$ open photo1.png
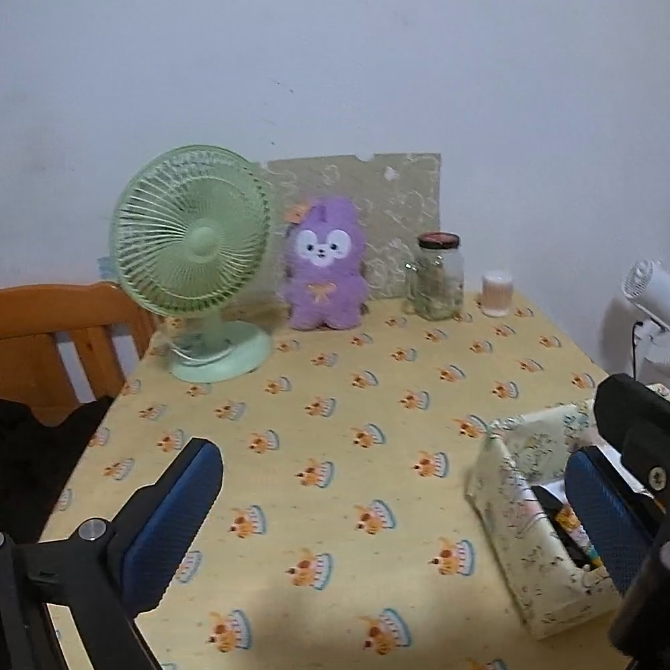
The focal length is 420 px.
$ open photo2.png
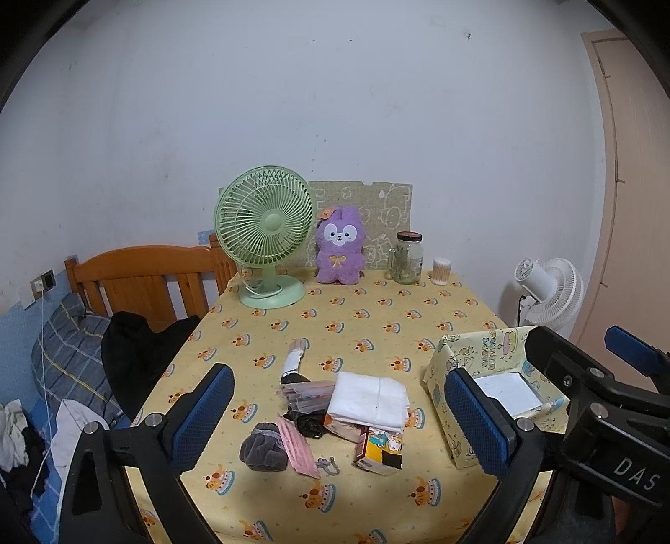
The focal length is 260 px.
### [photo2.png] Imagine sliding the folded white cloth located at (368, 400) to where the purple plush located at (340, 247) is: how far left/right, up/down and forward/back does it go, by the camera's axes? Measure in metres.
left by 0.028 / up by 0.243 / forward by 0.416

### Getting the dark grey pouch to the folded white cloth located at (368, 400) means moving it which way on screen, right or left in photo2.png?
right

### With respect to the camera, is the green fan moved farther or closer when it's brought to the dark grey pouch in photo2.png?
closer

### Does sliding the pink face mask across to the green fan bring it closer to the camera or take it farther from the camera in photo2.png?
farther

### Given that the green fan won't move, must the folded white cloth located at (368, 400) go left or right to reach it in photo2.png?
left

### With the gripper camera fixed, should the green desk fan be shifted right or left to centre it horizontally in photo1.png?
right

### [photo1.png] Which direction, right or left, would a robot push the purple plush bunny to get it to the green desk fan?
left

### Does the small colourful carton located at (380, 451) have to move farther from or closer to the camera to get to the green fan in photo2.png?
farther

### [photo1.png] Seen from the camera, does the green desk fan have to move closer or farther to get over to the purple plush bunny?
farther

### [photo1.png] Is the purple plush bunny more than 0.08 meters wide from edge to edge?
Yes

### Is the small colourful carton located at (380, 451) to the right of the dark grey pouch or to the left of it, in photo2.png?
right

